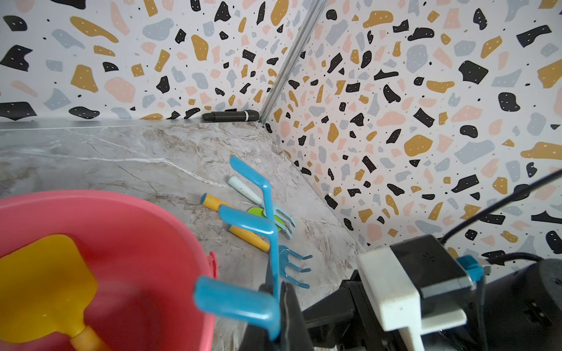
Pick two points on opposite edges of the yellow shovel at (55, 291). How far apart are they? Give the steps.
True span: about 9.0 cm
Edge pixels: (55, 234), (55, 331)
Span in the image = 331 - 234 = 97 px
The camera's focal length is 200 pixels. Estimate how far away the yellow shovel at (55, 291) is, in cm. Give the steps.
Depth = focal length * true span / span in the image = 200 * 9.0 / 97 = 18.6 cm
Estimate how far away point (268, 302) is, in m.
0.060
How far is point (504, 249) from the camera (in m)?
0.510
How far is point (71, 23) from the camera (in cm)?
32.7
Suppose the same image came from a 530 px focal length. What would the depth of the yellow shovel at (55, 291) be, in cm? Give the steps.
Depth = focal length * true span / span in the image = 530 * 9.0 / 97 = 49.2 cm
